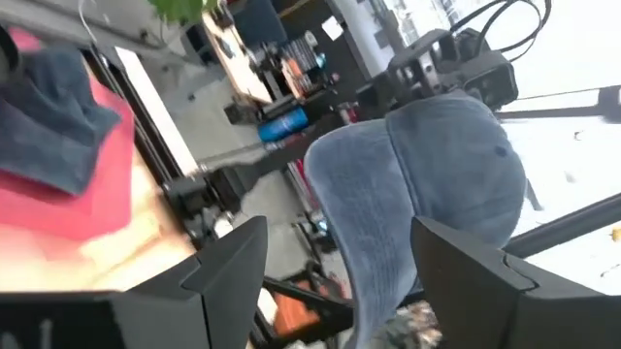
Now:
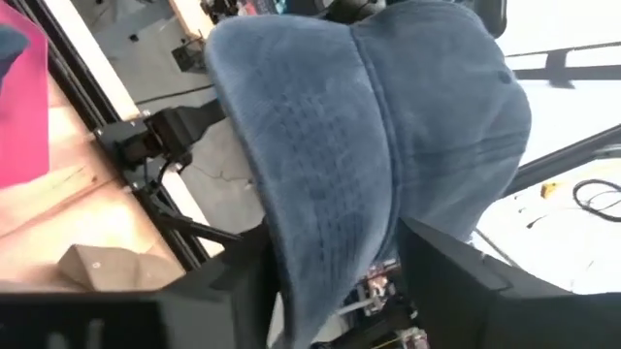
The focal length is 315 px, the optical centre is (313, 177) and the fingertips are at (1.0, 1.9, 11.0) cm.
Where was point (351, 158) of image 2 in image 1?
[388, 225]
